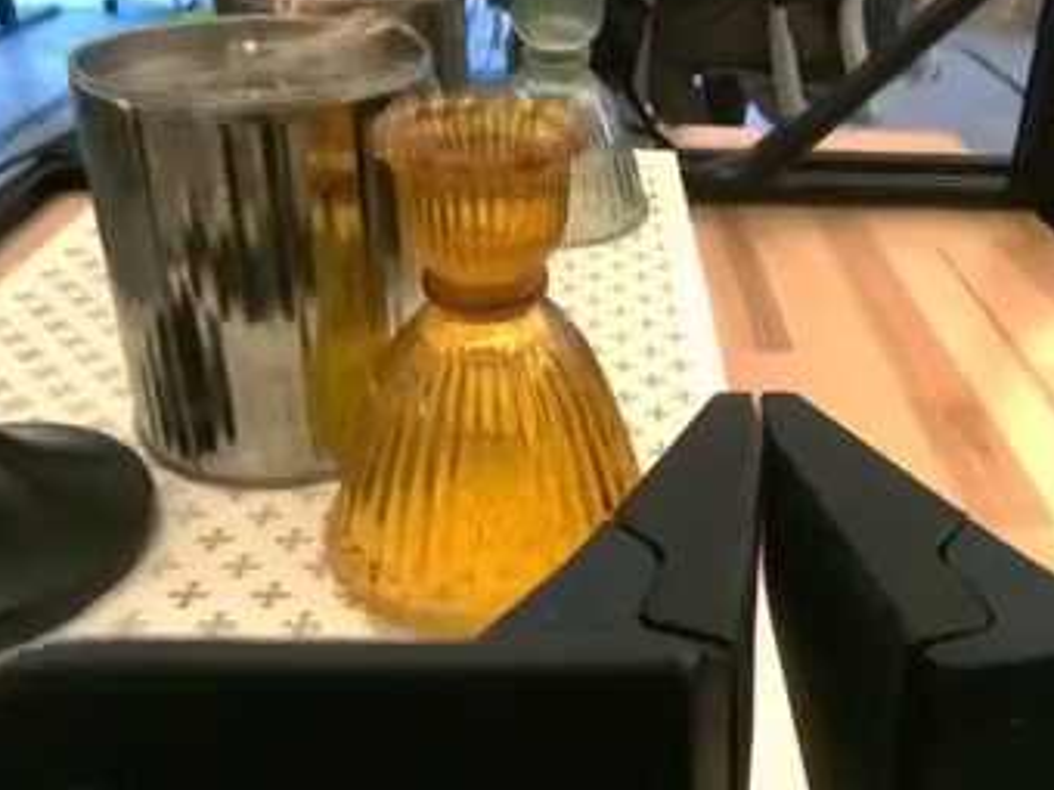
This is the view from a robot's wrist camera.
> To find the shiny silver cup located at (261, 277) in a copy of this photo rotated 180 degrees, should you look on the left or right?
Right
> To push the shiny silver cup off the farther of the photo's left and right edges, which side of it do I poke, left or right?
Left
